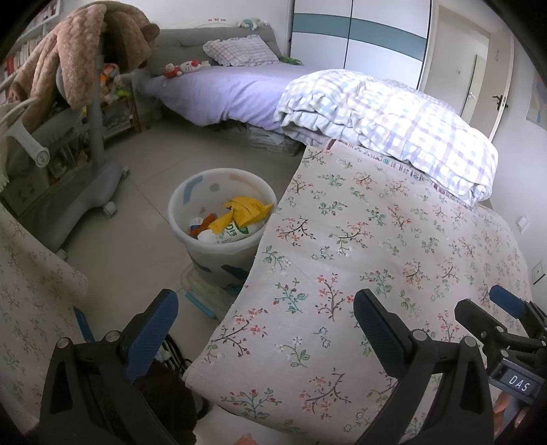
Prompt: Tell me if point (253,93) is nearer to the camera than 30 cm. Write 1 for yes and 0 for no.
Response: 0

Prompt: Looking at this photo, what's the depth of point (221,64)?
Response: Looks like 124.1 cm.

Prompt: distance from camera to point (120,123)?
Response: The depth is 109.1 cm.

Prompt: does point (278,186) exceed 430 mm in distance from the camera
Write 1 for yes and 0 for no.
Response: 1

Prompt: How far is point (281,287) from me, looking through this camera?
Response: Its depth is about 23.8 cm.

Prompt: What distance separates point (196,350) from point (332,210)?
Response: Looks like 45.2 cm.

